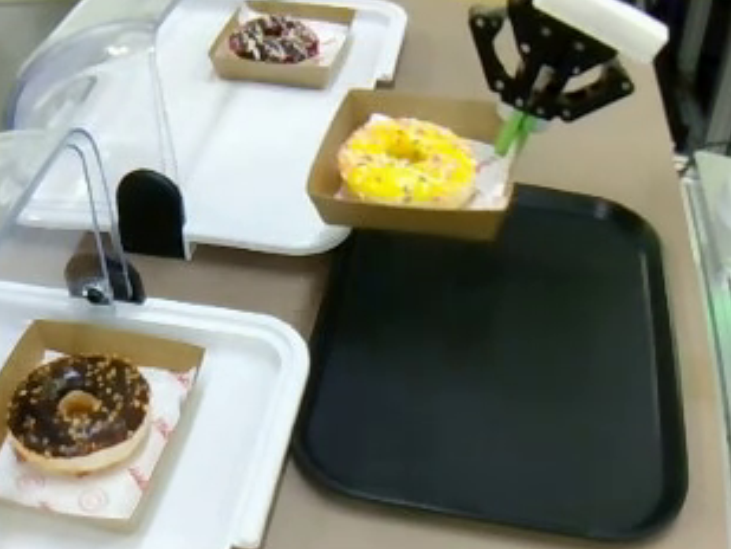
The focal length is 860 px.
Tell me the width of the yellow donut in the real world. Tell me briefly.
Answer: The real width of the yellow donut is roughly 3.6 inches.
